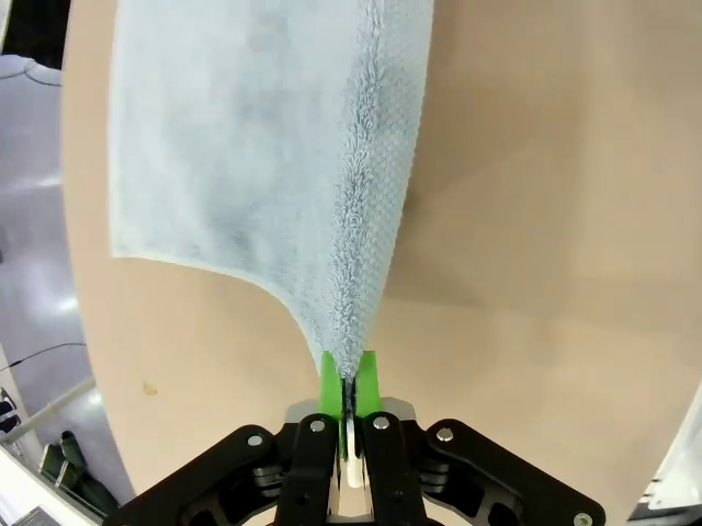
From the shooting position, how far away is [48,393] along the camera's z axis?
2134 millimetres

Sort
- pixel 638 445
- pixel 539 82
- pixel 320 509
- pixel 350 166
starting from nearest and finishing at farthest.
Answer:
pixel 320 509 < pixel 350 166 < pixel 539 82 < pixel 638 445

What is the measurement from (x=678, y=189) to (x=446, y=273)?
168 mm

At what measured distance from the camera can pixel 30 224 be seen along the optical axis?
5.573 feet

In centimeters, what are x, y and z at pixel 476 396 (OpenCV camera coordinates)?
(9.0, 9.0, 26.4)

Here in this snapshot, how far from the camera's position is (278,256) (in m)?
0.277

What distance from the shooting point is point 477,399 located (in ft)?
0.869

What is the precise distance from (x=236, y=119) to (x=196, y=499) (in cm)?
24.3

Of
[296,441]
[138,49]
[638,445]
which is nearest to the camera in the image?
[296,441]

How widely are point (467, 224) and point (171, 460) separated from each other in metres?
0.409

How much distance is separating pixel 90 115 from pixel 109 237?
119mm

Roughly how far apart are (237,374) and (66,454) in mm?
2903

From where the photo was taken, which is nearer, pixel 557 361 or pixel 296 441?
pixel 296 441

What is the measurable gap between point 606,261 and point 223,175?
0.266 metres

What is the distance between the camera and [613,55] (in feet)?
0.582

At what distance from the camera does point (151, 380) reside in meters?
0.360

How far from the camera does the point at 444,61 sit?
21.0cm

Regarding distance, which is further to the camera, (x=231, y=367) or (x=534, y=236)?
(x=231, y=367)

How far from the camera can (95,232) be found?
0.330 m

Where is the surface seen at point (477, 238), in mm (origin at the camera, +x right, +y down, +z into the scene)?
(79, -20, 235)

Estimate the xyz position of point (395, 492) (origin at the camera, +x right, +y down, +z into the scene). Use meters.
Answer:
(0.010, 0.049, 0.078)

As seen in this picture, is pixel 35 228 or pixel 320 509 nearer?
pixel 320 509

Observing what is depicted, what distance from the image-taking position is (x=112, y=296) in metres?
0.345
